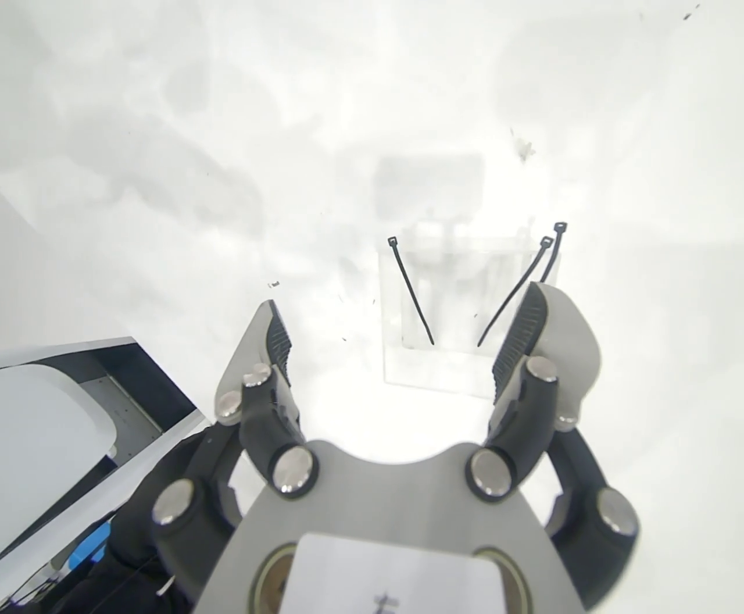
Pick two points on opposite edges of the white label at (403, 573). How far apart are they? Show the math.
True size: about 3.8 cm
Endpoints: (289, 573), (501, 573)
Size in the image = 501 - 289 = 212 px
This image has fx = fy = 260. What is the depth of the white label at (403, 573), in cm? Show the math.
Depth = focal length * true size / size in the image = 260 * 3.8 / 212 = 4.7 cm
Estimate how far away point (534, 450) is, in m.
0.063
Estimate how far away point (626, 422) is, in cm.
18.1
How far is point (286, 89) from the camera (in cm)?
17.1
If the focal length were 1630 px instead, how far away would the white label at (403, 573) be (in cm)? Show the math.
Depth = focal length * true size / size in the image = 1630 * 3.8 / 212 = 29.2 cm
